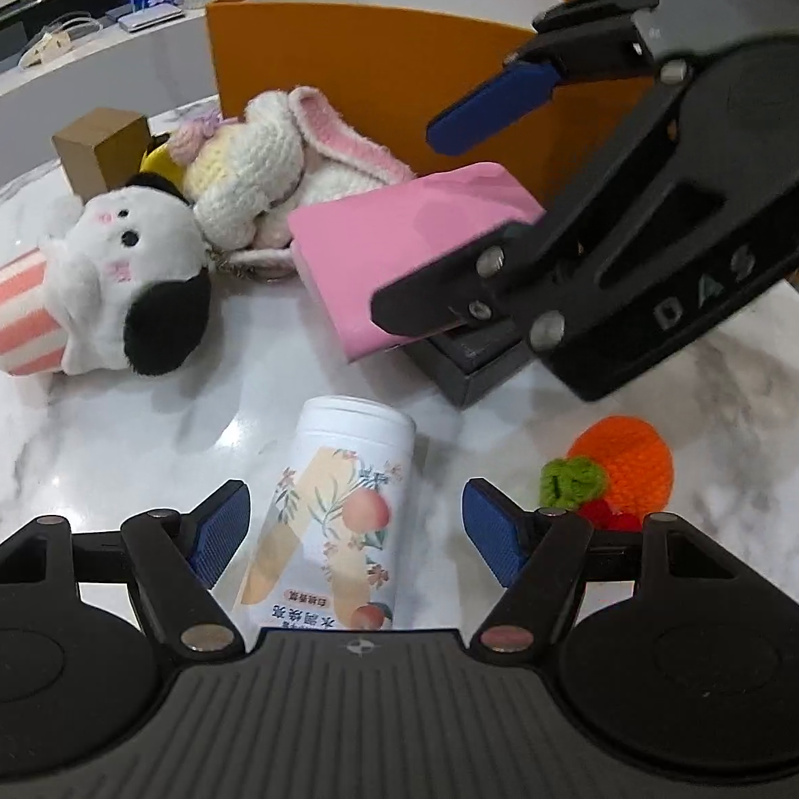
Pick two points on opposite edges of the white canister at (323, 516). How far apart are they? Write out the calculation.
True size ≈ 4.0 cm
Edges: (268, 509), (401, 526)
Size in pixels = √((401 − 268)² + (526 − 509)²) = 134 px
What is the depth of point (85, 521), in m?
0.179
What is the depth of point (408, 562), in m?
0.170
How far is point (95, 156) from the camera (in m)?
0.254
